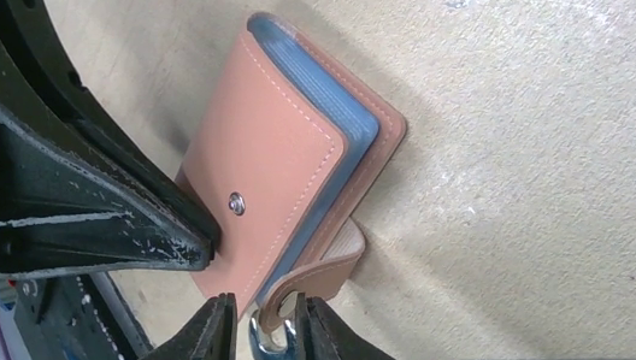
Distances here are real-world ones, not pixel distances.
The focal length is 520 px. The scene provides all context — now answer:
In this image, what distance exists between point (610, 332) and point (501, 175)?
49 millimetres

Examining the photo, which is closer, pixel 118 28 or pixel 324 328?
pixel 324 328

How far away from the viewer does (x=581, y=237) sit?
0.142m

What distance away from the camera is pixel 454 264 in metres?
0.166

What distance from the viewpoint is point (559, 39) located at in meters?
0.140

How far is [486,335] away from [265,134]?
94mm

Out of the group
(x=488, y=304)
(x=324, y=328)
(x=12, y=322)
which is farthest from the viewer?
(x=12, y=322)

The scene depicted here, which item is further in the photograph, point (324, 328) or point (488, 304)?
point (488, 304)

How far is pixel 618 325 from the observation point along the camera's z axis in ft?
0.453

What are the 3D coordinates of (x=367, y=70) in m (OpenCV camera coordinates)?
(0.016, -0.037, 0.180)

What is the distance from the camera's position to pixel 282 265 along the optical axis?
0.181 meters

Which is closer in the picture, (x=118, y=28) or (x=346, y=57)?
(x=346, y=57)

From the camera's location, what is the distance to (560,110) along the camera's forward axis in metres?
0.142

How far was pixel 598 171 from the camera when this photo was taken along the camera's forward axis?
0.138 metres

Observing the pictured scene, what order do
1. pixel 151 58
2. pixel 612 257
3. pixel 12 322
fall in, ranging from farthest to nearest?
pixel 12 322 → pixel 151 58 → pixel 612 257

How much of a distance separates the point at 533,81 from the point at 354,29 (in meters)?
0.063

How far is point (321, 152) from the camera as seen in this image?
0.523 ft

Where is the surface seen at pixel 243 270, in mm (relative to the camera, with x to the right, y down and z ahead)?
(-28, 34, 192)

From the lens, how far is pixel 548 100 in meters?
0.144

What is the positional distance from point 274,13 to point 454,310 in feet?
0.417

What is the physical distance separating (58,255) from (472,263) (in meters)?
0.147

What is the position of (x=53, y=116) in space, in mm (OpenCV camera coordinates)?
(-89, -22, 168)

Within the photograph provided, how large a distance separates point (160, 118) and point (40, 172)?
97 millimetres
